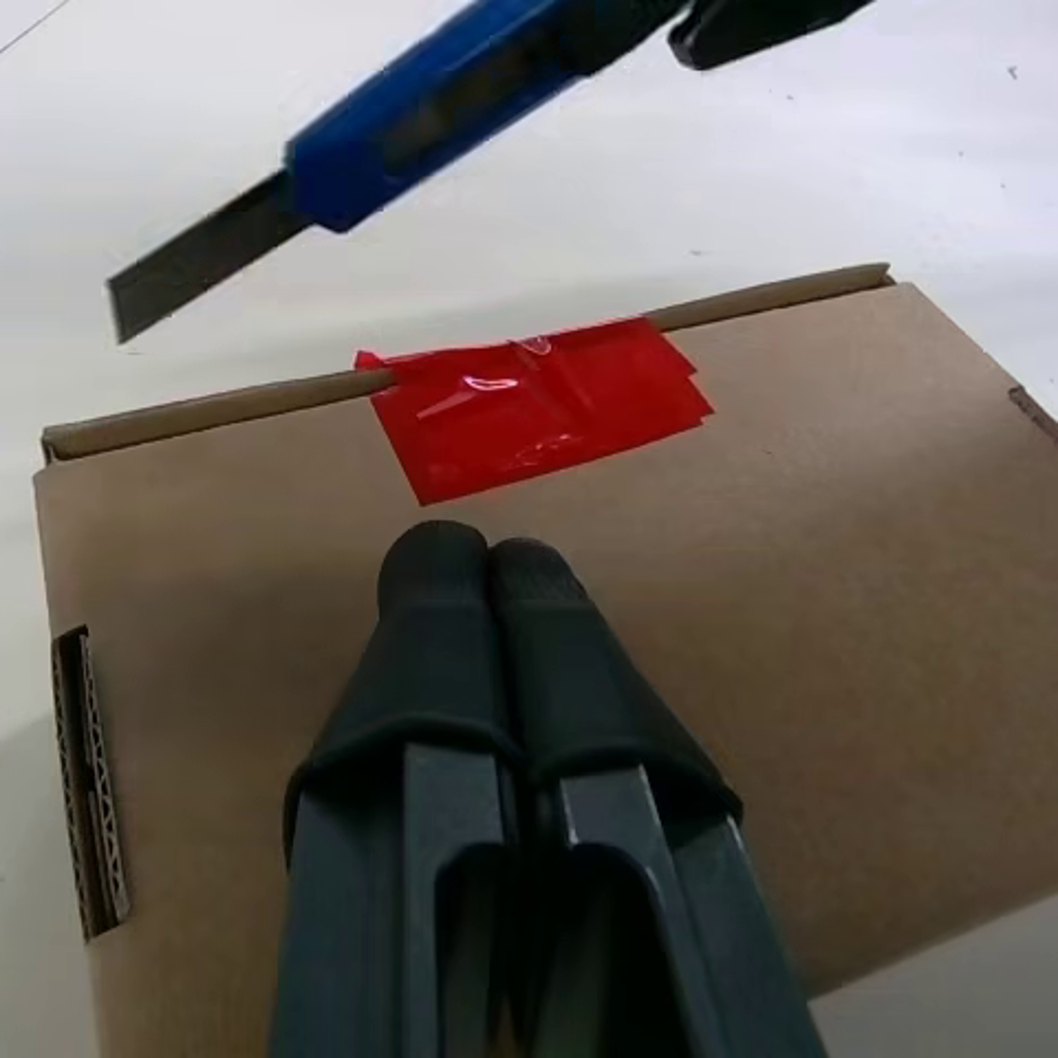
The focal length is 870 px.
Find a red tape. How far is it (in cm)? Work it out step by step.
Pixel: (534, 402)
Edges: (385, 428), (700, 390)
Size in the image = sqrt((700 - 385)**2 + (428 - 390)**2) = 317 px
Real size ~ 5.2 cm
Distance from the camera = focal length * real size / size in the image = 870 * 5.2 / 317 = 14.3 cm
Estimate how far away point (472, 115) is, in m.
0.099
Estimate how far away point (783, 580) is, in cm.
11.7
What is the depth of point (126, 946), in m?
0.085
